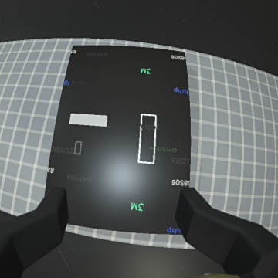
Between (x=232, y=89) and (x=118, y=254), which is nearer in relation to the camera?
(x=118, y=254)

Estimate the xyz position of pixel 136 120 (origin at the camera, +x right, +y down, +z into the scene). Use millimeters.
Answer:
(-2, -17, 177)

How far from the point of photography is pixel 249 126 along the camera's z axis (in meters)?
0.212

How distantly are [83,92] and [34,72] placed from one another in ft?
0.295

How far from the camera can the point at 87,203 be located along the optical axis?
0.155 meters

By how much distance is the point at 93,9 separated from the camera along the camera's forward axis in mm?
242

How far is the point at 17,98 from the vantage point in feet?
0.647

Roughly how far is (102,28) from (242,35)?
220mm

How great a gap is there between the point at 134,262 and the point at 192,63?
237mm

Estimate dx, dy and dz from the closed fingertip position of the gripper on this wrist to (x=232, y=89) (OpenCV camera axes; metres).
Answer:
(0.128, -0.100, 0.119)

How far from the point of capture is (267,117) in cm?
21.8

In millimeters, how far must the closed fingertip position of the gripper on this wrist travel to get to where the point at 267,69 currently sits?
286

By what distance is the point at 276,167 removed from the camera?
0.203 m

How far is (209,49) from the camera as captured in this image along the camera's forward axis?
23.6cm

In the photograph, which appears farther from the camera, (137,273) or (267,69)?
(267,69)

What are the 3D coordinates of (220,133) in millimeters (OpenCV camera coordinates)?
(93, -6, 206)

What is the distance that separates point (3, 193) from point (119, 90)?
0.169 metres

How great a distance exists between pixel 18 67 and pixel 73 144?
0.484 ft

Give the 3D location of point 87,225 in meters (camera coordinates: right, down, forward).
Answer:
(-0.043, 0.075, 0.150)

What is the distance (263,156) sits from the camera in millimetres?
204

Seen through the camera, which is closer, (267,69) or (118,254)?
(118,254)

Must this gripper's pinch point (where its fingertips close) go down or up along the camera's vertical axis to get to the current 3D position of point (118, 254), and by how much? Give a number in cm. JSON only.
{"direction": "down", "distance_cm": 7.6}

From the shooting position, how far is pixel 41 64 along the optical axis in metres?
0.211

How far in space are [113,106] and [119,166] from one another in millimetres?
57
